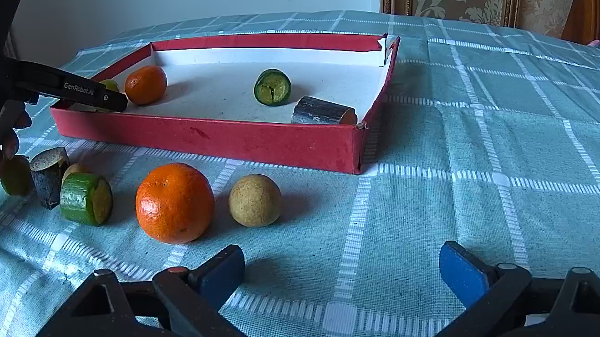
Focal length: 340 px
How wide should I open the fingers to get around the brown round fruit at (256, 196)?
1: 2.7 cm
2: 1.6 cm
1

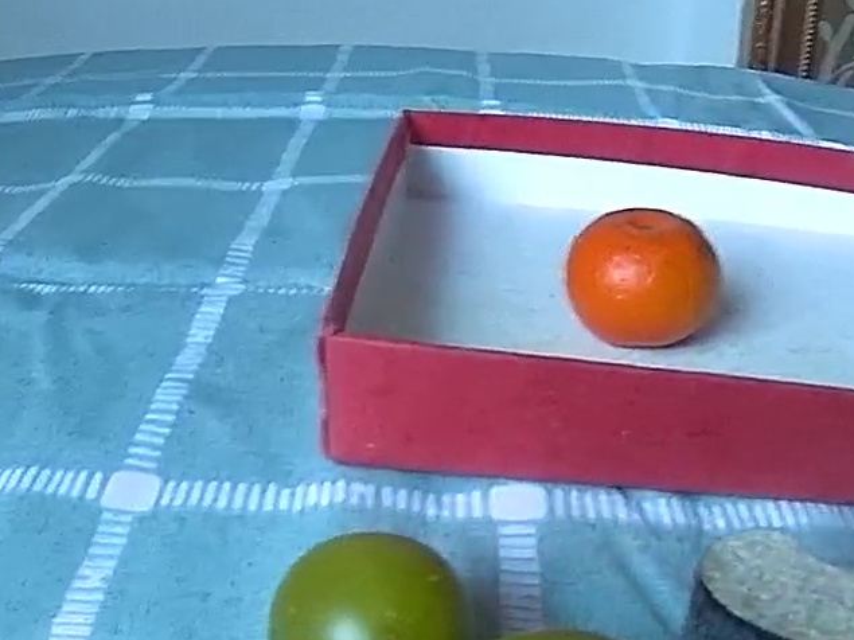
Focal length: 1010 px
How wide should I open the fingers to get around the orange at (644, 274)?
1: 2.7 cm
2: 7.1 cm
3: 4.4 cm
3

